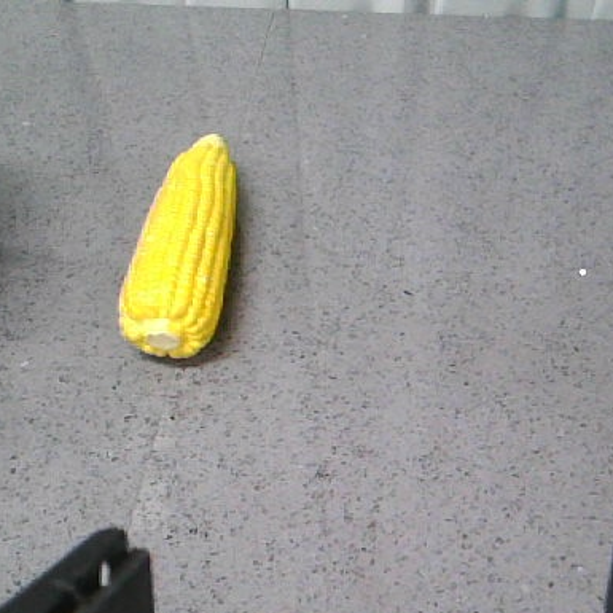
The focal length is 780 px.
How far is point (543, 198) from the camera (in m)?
0.520
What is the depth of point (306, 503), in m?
0.361
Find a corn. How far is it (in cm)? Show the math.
Pixel: (172, 287)
Edge pixels: (141, 234), (228, 255)
Size in pixels = √((228 - 141)² + (255 - 234)²) = 89 px
Actual size ≈ 4.7 cm
Depth = focal length × actual size / size in pixels = 780 × 4.7 / 89 = 41.2 cm
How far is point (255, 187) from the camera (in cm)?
52.4
